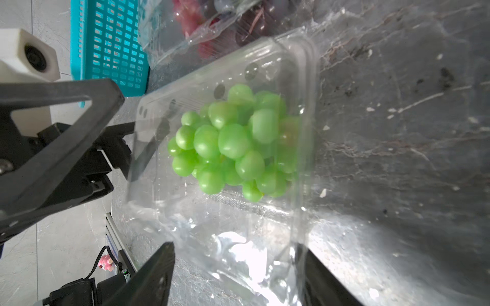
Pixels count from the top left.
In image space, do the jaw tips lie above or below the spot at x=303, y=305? In the photo, the jaw tips are above the spot at x=303, y=305.
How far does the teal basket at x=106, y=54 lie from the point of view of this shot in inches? 10.8in or so.
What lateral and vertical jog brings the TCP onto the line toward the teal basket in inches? Move the gripper 8.2in left and 3.8in up.
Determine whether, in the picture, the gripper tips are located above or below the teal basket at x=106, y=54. The gripper tips appear below the teal basket at x=106, y=54 in the picture.
